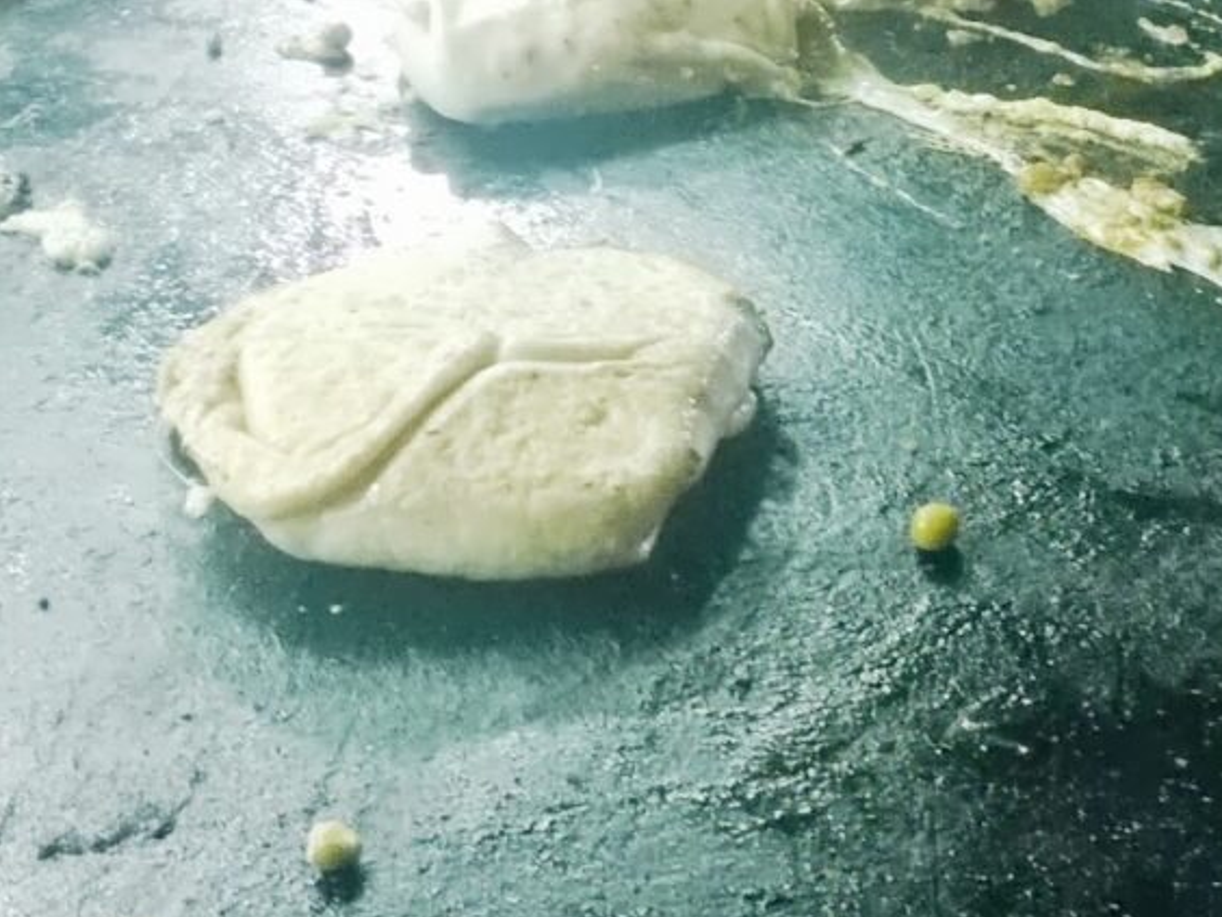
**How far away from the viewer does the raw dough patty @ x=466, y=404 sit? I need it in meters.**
Close to 0.63 meters.

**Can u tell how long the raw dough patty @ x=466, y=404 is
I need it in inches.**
5 inches end to end.

